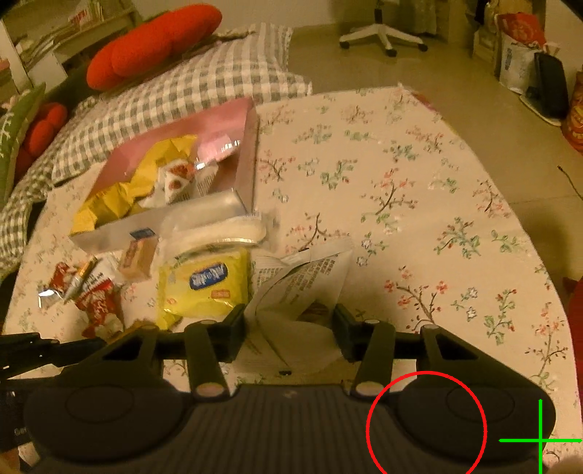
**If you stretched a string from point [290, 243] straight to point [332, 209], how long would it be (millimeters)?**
53 millimetres

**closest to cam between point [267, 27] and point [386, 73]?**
Point [267, 27]

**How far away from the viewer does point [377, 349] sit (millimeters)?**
75 millimetres

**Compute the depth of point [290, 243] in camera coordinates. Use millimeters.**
246 millimetres

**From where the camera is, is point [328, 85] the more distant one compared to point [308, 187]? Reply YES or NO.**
YES

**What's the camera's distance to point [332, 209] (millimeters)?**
257 millimetres

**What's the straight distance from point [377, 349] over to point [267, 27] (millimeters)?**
876 millimetres

